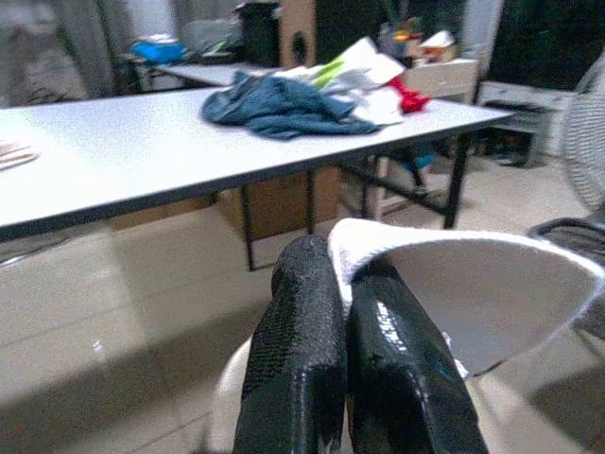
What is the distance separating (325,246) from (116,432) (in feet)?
3.455

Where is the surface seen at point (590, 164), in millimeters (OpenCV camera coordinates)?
(580, -131, 779)

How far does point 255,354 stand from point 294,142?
0.564 metres

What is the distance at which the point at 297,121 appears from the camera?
633 millimetres

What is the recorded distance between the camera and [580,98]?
81.5cm

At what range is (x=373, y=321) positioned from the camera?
2.45 inches

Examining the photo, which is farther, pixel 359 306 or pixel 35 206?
pixel 35 206

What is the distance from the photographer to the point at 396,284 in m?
0.071

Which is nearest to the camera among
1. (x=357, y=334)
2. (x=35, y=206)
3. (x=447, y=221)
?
(x=357, y=334)

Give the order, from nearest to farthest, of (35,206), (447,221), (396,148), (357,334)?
(357,334) < (35,206) < (396,148) < (447,221)

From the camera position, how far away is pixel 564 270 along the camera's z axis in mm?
83

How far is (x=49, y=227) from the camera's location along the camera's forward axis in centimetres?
40.0

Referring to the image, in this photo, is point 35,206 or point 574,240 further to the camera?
point 574,240

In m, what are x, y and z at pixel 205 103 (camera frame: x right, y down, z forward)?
(-0.199, -0.251, 0.774)

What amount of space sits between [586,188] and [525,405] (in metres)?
0.541

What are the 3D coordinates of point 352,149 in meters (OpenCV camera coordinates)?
(0.071, -0.118, 0.583)

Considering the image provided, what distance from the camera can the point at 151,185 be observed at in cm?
45.5

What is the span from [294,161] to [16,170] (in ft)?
1.204

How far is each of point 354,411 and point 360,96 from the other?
28.09 inches

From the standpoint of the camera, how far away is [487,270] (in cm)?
8.6

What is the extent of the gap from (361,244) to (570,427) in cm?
111.3

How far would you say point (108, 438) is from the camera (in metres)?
0.894
